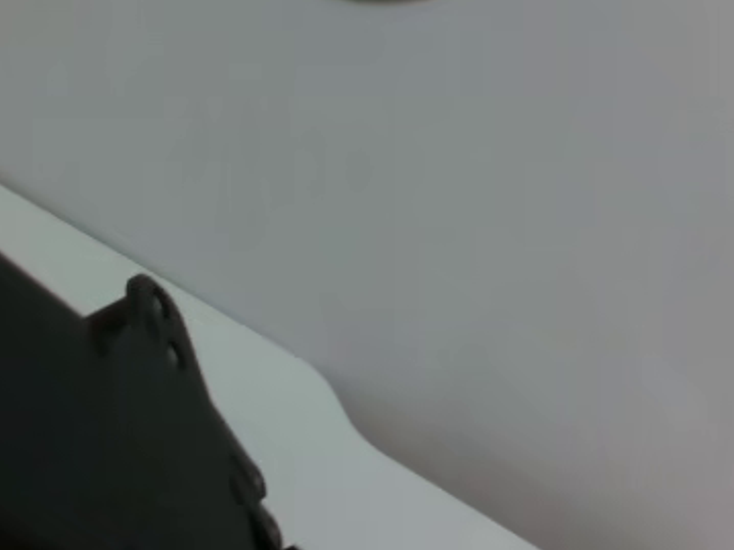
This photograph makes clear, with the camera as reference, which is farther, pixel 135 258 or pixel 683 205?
pixel 135 258

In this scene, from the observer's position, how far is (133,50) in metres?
0.52

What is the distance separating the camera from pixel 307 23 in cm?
45.7

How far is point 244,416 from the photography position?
51.6 centimetres

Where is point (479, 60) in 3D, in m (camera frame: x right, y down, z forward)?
(0.038, -0.073, 0.422)

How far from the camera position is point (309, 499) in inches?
18.97

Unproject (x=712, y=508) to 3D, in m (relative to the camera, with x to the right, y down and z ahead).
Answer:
(0.122, 0.082, 0.455)

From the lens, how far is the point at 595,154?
413 millimetres

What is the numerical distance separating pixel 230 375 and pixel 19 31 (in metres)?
0.18

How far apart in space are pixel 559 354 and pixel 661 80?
12.0 centimetres

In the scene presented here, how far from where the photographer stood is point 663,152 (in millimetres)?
399

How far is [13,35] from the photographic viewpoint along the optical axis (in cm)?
55.3

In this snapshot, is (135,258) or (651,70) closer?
(651,70)

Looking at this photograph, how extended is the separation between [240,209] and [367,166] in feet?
0.26

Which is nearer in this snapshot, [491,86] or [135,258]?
[491,86]

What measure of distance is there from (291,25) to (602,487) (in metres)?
0.21

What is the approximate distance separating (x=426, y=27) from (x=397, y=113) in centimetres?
3.9

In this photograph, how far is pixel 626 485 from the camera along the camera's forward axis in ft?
1.56

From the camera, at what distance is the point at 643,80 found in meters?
0.39

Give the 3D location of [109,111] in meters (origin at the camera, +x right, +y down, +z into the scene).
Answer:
(-0.115, -0.073, 0.546)

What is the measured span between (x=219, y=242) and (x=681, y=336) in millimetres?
212
